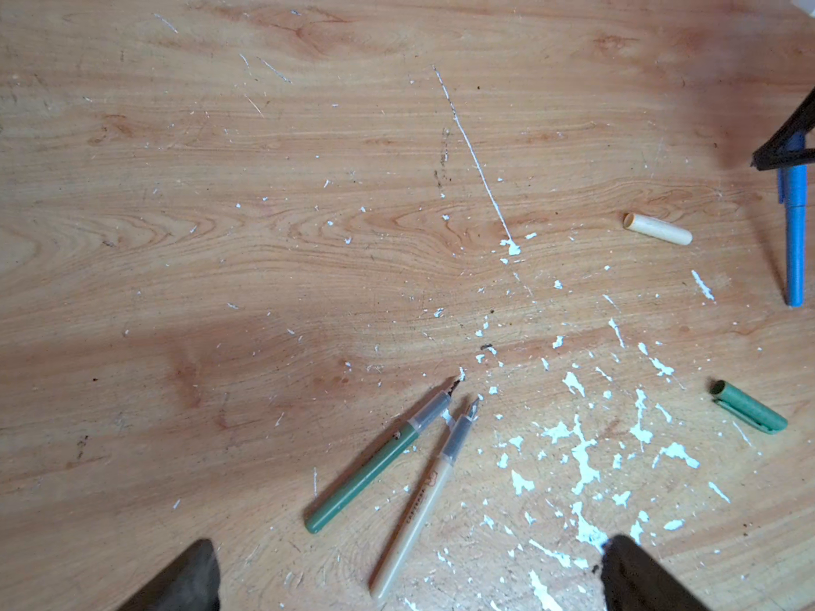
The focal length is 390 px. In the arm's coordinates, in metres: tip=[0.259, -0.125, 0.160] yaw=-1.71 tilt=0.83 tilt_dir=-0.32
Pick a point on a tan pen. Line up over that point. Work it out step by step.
Tan pen: at (420, 513)
Going straight down, the gripper lands at: (355, 517)
Error right in the picture ≈ 0.038 m
Error up in the picture ≈ 0.002 m
Picture right, in the arm's axes = (cos(yaw), sin(yaw)) = (cos(-1.71), sin(-1.71)) = (-0.139, -0.990)
Picture up, in the arm's axes = (-sin(yaw), cos(yaw)) = (0.990, -0.139)
Move = error right × picture right + error up × picture up = 0.038 × (-0.139, -0.990) + 0.002 × (0.990, -0.139) = (-0.003, -0.038) m
Goal = tip + move = (0.259, -0.125) + (-0.003, -0.038) = (0.256, -0.163) m
Length of the move = √((-0.003)² + (-0.038)²) = 0.038 m
Lined up before moving (within 0.02 m)? 0.038 ≥ 0.02, so no
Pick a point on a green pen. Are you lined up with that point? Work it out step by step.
Green pen: at (370, 471)
Going straight down, the gripper lands at: (355, 517)
Error right in the picture ≈ 0.008 m
Error up in the picture ≈ 0.024 m
Picture right, in the arm's axes = (cos(yaw), sin(yaw)) = (cos(-1.71), sin(-1.71)) = (-0.139, -0.990)
Picture up, in the arm's axes = (-sin(yaw), cos(yaw)) = (0.990, -0.139)
Move = error right × picture right + error up × picture up = 0.008 × (-0.139, -0.990) + 0.024 × (0.990, -0.139) = (0.023, -0.011) m
Goal = tip + move = (0.259, -0.125) + (0.023, -0.011) = (0.282, -0.136) m
Length of the move = √(0.023² + (-0.011)²) = 0.025 m
Lined up (within 0.02 m)? 0.025 ≥ 0.02, so no
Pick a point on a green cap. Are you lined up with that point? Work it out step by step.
Green cap: at (748, 407)
Going straight down, the gripper lands at: (355, 517)
Error right in the picture ≈ 0.293 m
Error up in the picture ≈ 0.065 m
Picture right, in the arm's axes = (cos(yaw), sin(yaw)) = (cos(-1.71), sin(-1.71)) = (-0.139, -0.990)
Picture up, in the arm's axes = (-sin(yaw), cos(yaw)) = (0.990, -0.139)
Move = error right × picture right + error up × picture up = 0.293 × (-0.139, -0.990) + 0.065 × (0.990, -0.139) = (0.024, -0.299) m
Goal = tip + move = (0.259, -0.125) + (0.024, -0.299) = (0.283, -0.424) m
Length of the move = √(0.024² + (-0.299)²) = 0.300 m
Lined up (within 0.02 m)? 0.300 ≥ 0.02, so no
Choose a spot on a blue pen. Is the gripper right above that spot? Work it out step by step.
Blue pen: at (794, 241)
Going straight down, the gripper lands at: (355, 517)
Error right in the picture ≈ 0.368 m
Error up in the picture ≈ 0.197 m
Picture right, in the arm's axes = (cos(yaw), sin(yaw)) = (cos(-1.71), sin(-1.71)) = (-0.139, -0.990)
Picture up, in the arm's axes = (-sin(yaw), cos(yaw)) = (0.990, -0.139)
Move = error right × picture right + error up × picture up = 0.368 × (-0.139, -0.990) + 0.197 × (0.990, -0.139) = (0.144, -0.392) m
Goal = tip + move = (0.259, -0.125) + (0.144, -0.392) = (0.403, -0.517) m
Length of the move = √(0.144² + (-0.392)²) = 0.418 m
Lined up (within 0.02 m)? 0.418 ≥ 0.02, so no
